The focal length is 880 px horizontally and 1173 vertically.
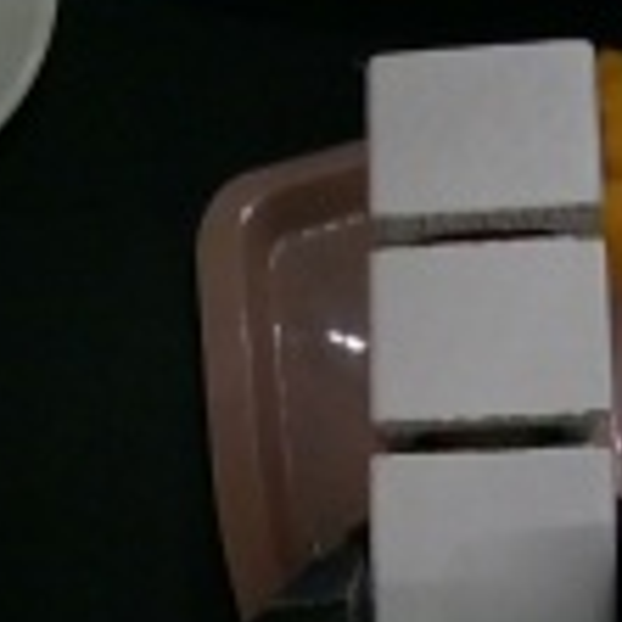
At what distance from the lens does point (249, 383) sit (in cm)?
24.9

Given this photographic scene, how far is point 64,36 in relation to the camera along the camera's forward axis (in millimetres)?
297

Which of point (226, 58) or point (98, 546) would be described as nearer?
point (98, 546)

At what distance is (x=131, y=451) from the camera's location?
10.06 inches

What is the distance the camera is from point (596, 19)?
0.970 ft

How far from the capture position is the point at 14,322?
10.57 inches

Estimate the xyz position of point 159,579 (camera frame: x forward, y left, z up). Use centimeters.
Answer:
(24.4, 4.1, -5.5)

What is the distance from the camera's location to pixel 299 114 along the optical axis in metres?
0.287

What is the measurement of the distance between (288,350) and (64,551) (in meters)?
0.074

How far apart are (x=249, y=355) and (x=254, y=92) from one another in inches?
2.79

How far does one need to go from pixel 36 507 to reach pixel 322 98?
12.5 cm

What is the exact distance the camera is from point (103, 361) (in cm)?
26.4

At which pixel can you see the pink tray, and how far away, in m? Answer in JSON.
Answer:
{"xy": [282, 299], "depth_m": 0.267}

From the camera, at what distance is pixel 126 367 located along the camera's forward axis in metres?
0.263

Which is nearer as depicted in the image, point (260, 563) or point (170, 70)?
point (260, 563)

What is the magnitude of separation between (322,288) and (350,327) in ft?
0.041

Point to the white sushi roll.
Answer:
[495, 540]

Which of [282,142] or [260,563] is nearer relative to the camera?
[260,563]

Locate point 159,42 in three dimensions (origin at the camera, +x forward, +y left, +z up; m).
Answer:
(0.296, 0.046, 0.062)
